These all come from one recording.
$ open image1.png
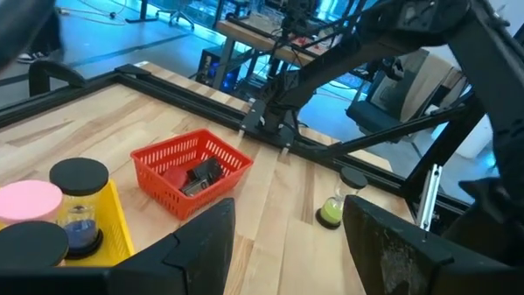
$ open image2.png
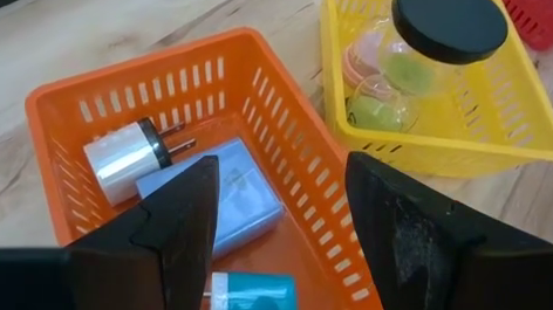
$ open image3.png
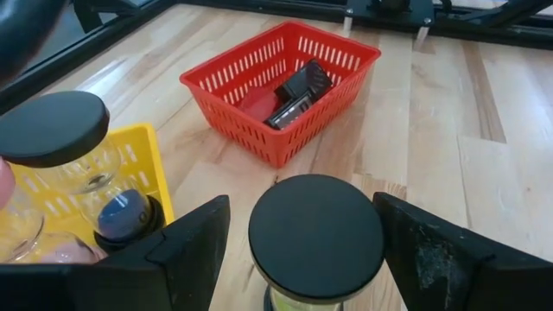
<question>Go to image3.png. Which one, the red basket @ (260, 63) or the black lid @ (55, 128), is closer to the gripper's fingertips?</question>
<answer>black lid</answer>
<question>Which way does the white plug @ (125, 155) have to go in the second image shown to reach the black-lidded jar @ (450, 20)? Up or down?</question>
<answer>up</answer>
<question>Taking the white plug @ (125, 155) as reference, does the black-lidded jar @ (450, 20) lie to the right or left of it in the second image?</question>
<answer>right</answer>
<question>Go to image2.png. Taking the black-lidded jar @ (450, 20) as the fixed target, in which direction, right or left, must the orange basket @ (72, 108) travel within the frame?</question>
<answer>right</answer>
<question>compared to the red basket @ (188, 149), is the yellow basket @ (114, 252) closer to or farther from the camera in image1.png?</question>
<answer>closer</answer>
